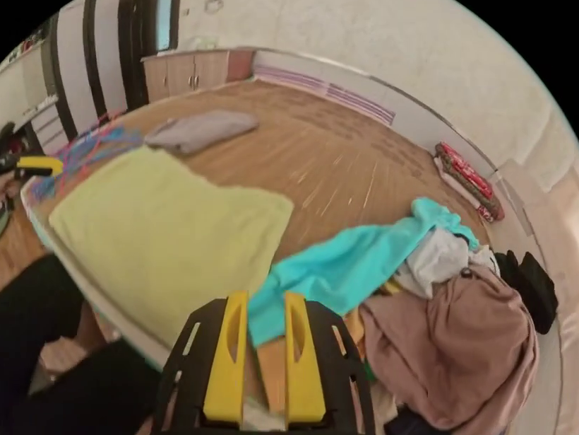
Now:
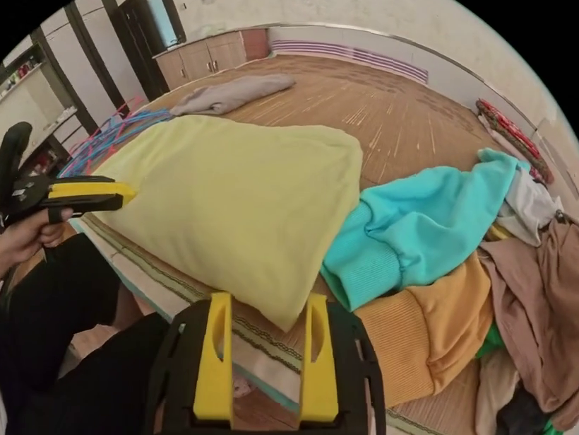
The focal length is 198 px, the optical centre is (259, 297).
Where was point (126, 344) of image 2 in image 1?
[101, 362]
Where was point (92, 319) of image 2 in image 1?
[58, 334]
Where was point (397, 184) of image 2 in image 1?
[310, 251]
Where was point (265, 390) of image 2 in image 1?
hidden
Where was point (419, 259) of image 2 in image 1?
hidden
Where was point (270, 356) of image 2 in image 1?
hidden
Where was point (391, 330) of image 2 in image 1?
[280, 361]
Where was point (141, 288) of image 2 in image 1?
[113, 321]
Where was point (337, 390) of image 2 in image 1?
on the gripper
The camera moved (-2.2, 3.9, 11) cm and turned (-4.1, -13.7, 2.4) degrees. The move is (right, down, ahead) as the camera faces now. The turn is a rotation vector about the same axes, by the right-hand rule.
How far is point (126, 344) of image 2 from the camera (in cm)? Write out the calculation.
Match in image 1: (101, 362)
Lens distortion: too large to triangulate
Depth: about 21.9 cm
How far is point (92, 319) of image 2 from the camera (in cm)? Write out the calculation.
Match in image 1: (58, 334)
Lens distortion: too large to triangulate
Depth: about 42.7 cm
